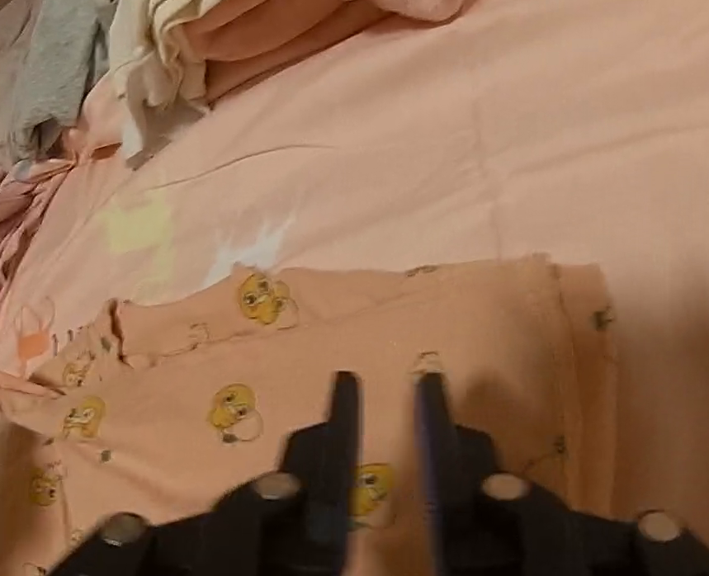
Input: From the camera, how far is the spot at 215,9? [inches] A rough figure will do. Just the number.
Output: 10
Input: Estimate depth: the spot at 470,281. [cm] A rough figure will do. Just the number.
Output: 18
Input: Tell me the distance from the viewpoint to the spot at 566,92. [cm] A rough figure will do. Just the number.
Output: 18
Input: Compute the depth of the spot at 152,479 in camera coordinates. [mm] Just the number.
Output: 219
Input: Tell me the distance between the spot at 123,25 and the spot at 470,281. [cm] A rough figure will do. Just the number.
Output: 29
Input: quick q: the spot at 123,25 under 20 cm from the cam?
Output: no
